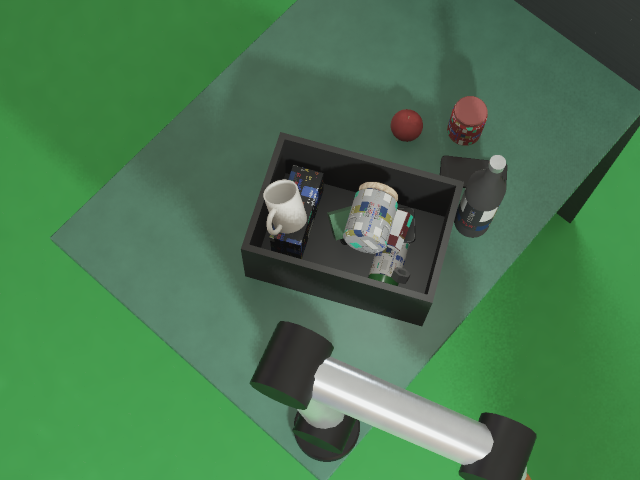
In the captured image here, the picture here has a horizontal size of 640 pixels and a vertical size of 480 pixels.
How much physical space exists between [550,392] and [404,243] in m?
0.956

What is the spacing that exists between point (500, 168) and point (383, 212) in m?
0.237

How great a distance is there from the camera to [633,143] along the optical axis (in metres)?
3.043

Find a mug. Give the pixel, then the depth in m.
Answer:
(284,207), 1.930 m

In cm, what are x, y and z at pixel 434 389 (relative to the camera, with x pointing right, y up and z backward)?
(31.7, -41.4, -277.2)

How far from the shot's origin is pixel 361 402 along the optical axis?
5.150ft

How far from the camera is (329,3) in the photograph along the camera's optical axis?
2313 mm

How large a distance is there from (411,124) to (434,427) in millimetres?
772

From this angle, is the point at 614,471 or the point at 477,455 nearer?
the point at 477,455

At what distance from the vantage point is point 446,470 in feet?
8.847

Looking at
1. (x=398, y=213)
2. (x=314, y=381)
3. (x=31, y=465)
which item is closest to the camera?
(x=314, y=381)

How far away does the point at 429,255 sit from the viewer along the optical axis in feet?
6.896

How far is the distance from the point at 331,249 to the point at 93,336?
0.995 m

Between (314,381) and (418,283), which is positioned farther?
(418,283)

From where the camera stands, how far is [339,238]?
199.6cm

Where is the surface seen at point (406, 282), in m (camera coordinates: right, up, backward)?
(0.174, -0.085, -2.009)

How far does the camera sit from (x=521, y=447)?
5.315ft

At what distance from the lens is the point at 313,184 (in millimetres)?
2049

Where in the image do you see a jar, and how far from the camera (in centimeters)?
(467, 120), 210.4 centimeters
